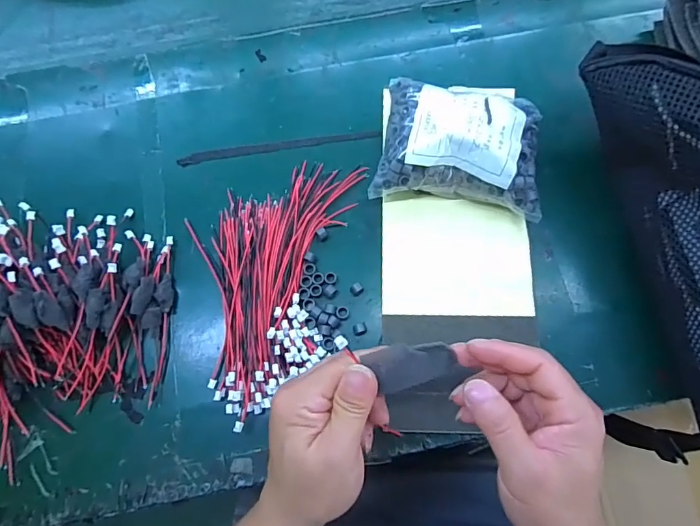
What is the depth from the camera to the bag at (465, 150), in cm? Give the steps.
Edge pixels: (368, 190), (542, 216)
Actual size across the line of sight ≈ 14.5 cm
Size in the image = √((542 − 368)² + (216 − 190)²) = 176 px
Focal length ≈ 440 px
Distance = focal length × actual size ÷ size in the image = 440 × 14.5 ÷ 176 = 36.2 cm
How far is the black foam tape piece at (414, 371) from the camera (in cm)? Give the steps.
Edge pixels: (375, 376), (453, 350)
Actual size across the line of sight ≈ 5.0 cm
Size in the image = √((453 − 375)² + (376 − 350)²) = 82 px
Distance = focal length × actual size ÷ size in the image = 440 × 5.0 ÷ 82 = 26.8 cm
